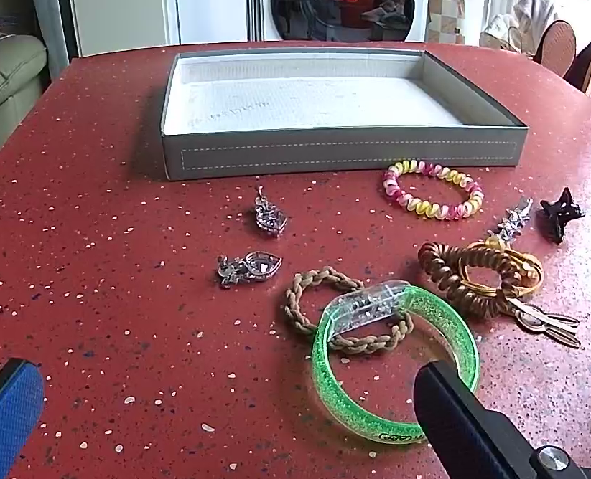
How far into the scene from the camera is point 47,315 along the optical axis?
201mm

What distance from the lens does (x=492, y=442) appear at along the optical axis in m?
0.077

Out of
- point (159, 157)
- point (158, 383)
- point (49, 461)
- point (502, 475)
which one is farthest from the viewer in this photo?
point (159, 157)

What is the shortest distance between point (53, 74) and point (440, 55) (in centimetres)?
105.9

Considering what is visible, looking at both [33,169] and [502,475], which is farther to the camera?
[33,169]

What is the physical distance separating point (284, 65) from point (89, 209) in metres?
0.282

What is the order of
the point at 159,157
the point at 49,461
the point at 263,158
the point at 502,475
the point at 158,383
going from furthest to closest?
the point at 159,157, the point at 263,158, the point at 158,383, the point at 49,461, the point at 502,475

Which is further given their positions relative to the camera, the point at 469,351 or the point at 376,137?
the point at 376,137

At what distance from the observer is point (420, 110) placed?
41.1cm

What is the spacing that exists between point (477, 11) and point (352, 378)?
1784 millimetres

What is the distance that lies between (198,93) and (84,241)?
23.3cm

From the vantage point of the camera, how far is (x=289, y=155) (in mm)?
300

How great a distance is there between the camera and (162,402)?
0.170m

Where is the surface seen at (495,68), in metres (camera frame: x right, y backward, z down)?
(0.305, -0.580, -0.249)

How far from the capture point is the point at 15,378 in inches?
3.44

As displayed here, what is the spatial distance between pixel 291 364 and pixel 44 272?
5.93 inches

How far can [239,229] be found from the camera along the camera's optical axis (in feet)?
0.857

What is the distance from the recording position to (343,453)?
158 mm

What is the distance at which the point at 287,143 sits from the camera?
291mm

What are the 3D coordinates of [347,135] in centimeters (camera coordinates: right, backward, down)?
(3.7, -29.6, -7.1)

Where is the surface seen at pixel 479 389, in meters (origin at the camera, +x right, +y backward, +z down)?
(0.085, -0.181, 0.067)

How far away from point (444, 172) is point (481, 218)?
0.158 feet

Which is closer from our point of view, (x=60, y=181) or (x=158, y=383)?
(x=158, y=383)
